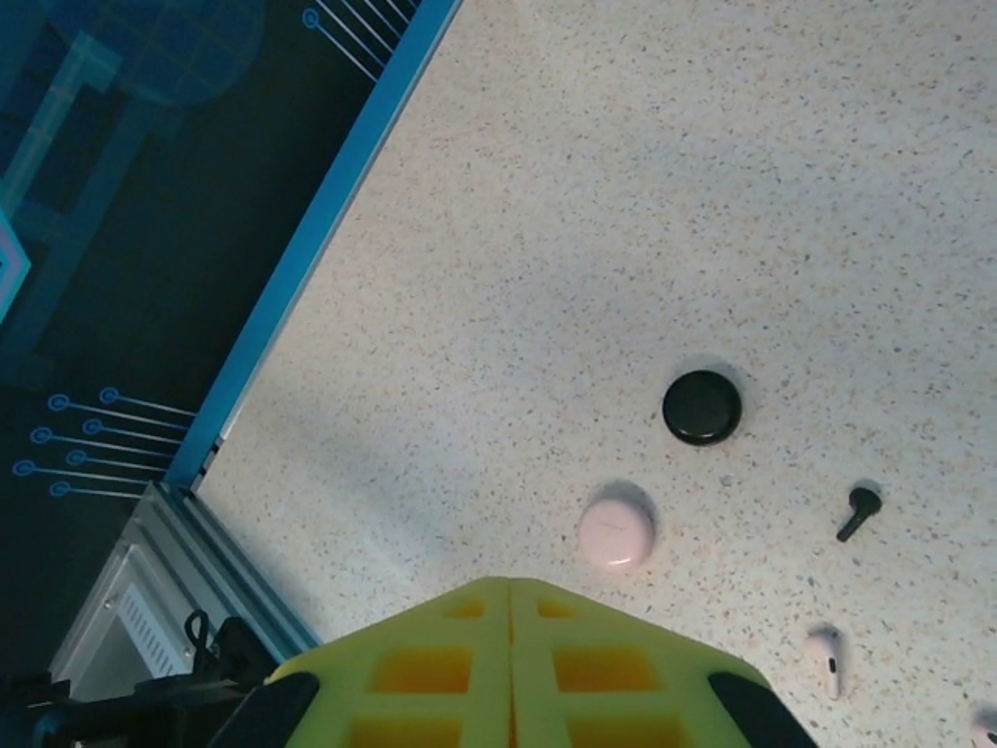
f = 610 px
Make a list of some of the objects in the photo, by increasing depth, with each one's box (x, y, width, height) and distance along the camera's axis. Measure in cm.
pink wireless earbud: [804, 628, 39, 72]; 32.8 cm
black wireless earbud: [837, 488, 45, 54]; 33.5 cm

